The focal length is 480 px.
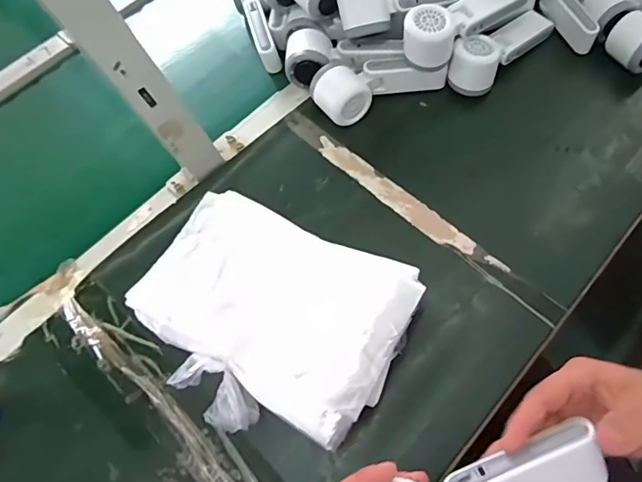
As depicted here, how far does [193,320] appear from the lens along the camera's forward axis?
1.545 feet

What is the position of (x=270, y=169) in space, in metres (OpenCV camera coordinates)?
(-0.054, -0.085, 0.590)

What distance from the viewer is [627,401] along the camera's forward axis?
293mm

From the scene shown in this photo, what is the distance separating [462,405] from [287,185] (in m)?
0.31

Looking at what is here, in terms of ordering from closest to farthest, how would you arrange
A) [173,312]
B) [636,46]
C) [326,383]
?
1. [326,383]
2. [173,312]
3. [636,46]

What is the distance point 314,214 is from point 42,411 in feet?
1.06

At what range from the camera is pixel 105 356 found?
21.18 inches

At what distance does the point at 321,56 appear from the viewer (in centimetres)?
59.1

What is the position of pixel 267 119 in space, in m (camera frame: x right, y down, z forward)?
(-0.061, -0.154, 0.626)

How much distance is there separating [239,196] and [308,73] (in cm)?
19.3

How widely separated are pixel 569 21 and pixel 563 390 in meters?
0.49

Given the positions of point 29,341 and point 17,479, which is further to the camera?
point 29,341

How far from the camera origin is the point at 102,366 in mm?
536

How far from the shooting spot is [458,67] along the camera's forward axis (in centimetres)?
55.7

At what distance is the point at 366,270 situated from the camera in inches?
18.52

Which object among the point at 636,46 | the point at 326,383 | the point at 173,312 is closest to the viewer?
the point at 326,383

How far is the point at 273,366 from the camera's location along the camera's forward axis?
449mm

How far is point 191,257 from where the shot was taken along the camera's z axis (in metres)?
0.49

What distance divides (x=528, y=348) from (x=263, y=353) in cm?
25.2

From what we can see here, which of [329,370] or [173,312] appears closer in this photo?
[329,370]

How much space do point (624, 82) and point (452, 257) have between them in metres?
0.33

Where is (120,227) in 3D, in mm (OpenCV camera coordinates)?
(-222, -17, 607)

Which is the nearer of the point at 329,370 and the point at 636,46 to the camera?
the point at 329,370
